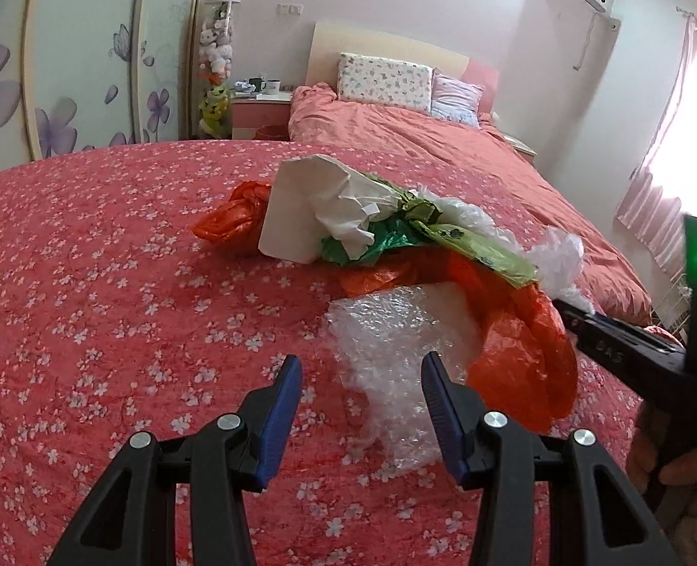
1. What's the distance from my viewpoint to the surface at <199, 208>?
~27.8cm
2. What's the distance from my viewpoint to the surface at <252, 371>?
~17.5cm
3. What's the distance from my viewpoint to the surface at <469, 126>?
~191.0cm
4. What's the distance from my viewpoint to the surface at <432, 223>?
~23.8cm
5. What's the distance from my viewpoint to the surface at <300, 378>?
~11.1cm
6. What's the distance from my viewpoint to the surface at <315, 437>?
~15.4cm
